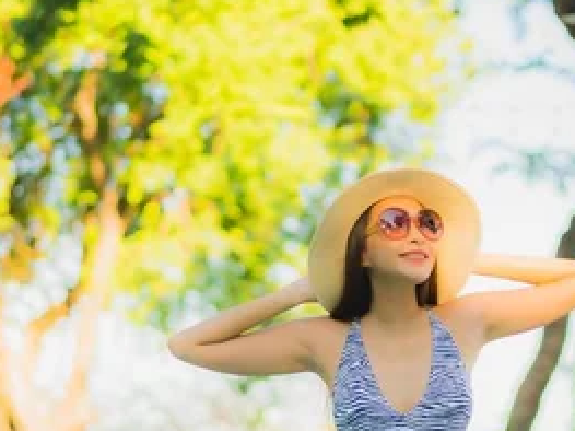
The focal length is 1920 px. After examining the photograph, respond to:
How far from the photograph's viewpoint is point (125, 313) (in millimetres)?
25644

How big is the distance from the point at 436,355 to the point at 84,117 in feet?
66.6

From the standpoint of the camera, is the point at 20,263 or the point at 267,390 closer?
the point at 20,263

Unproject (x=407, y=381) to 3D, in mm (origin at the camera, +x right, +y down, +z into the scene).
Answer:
(297, 411, 4743)

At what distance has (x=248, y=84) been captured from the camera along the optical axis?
23.2 m

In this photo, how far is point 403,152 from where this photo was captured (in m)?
25.3

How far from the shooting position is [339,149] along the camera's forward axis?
82.1ft

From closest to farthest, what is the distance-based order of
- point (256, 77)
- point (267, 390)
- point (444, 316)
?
point (444, 316), point (256, 77), point (267, 390)

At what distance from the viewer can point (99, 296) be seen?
24.8 meters

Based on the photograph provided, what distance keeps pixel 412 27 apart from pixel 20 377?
6.95 metres

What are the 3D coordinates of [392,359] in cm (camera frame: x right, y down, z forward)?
(26, 36, 478)

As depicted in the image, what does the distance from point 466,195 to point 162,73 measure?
1869cm

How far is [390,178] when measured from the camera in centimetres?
494

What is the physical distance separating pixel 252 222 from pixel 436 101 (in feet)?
9.29

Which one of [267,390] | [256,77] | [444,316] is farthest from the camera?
[267,390]

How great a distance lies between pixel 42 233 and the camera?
26.0 m

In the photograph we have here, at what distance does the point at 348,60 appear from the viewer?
2429 centimetres

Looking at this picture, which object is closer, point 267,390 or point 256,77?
point 256,77

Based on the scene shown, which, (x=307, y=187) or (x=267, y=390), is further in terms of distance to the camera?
(x=267, y=390)

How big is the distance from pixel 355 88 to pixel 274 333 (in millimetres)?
19833

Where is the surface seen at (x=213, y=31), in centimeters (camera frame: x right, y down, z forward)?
(-89, -221, 2339)

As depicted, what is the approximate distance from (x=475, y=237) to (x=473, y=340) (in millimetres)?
279

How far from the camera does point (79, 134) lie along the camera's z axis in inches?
991
